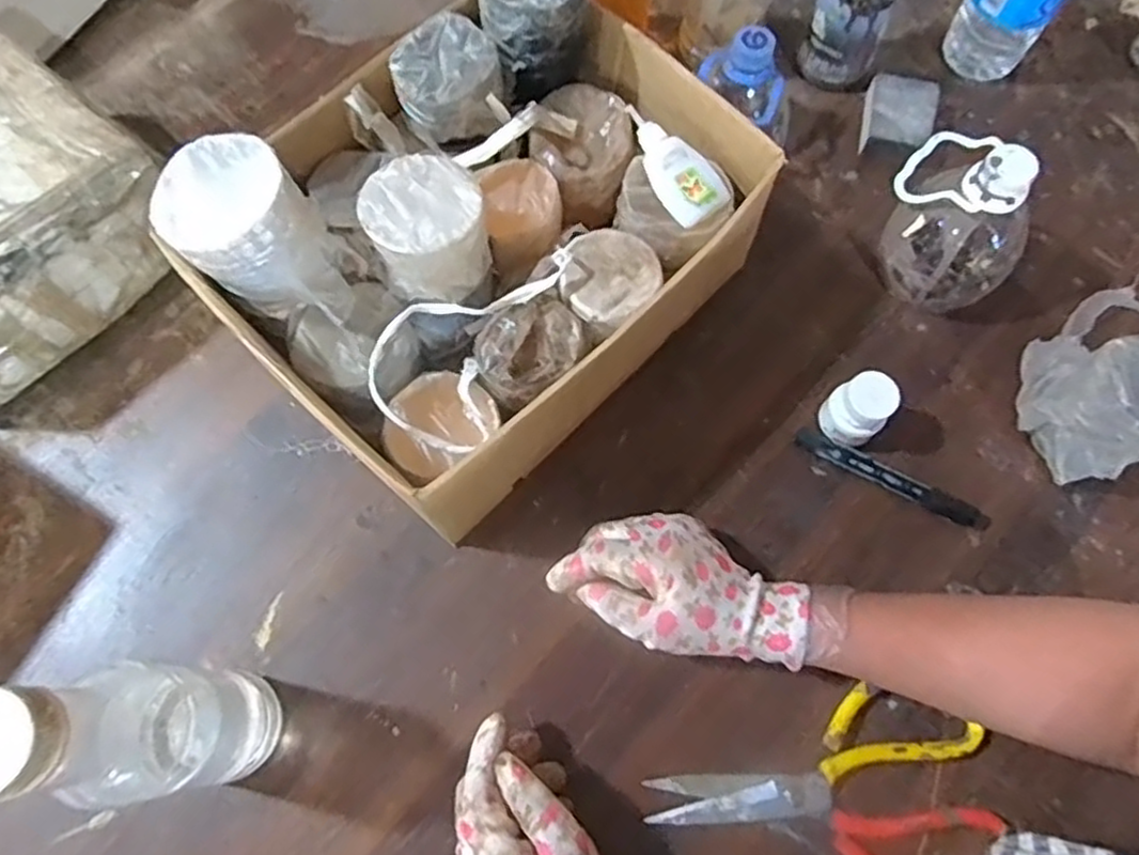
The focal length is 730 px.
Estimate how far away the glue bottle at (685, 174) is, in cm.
49.6
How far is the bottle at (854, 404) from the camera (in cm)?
50.5
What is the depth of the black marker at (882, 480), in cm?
50.6
